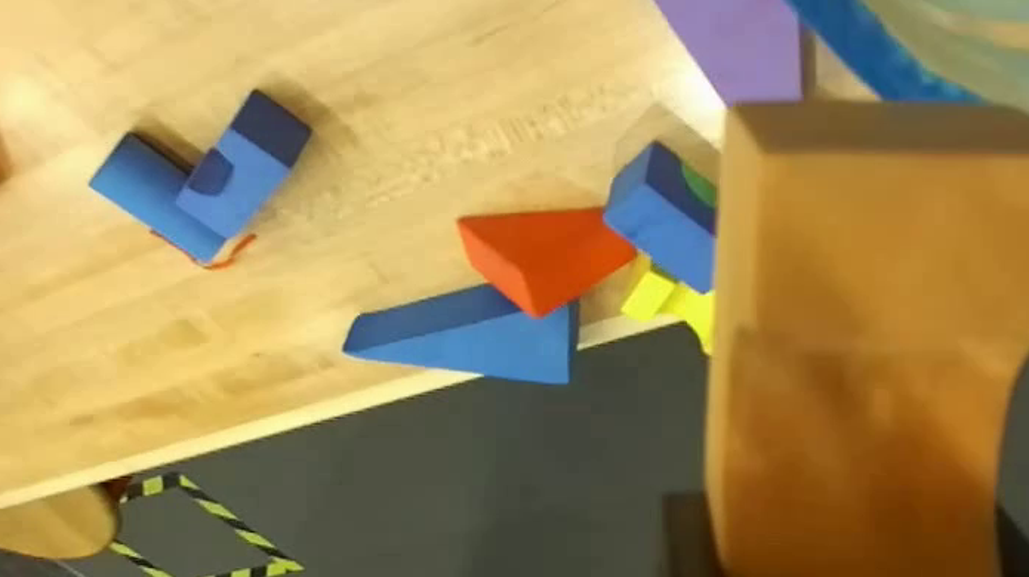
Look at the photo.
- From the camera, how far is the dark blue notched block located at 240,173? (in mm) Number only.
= 586
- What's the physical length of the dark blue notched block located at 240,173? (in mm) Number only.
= 79
